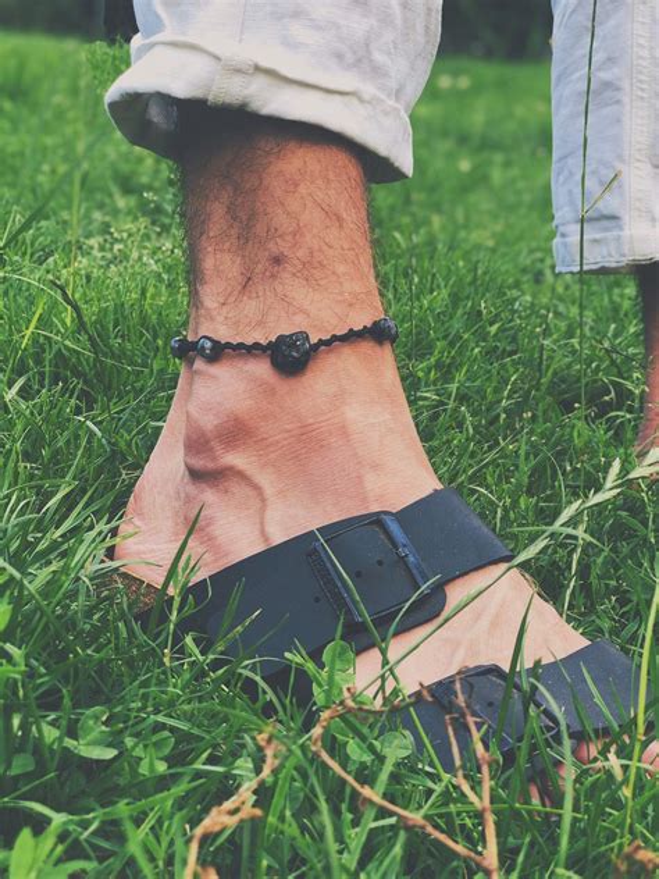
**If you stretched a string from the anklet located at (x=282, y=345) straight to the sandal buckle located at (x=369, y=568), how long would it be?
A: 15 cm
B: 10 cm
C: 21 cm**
B: 10 cm

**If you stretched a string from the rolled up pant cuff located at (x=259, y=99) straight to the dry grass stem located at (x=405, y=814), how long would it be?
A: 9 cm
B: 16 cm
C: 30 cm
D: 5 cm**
C: 30 cm

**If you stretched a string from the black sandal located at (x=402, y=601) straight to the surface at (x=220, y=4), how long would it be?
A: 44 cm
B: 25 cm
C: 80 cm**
B: 25 cm

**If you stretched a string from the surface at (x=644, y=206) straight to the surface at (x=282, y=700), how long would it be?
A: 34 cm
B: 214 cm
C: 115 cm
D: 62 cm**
A: 34 cm

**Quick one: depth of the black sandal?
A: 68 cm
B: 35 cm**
A: 68 cm

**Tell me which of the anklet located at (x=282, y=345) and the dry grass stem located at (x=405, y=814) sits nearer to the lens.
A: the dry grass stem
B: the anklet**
A: the dry grass stem

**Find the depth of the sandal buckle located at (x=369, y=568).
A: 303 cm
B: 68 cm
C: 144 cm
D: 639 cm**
B: 68 cm

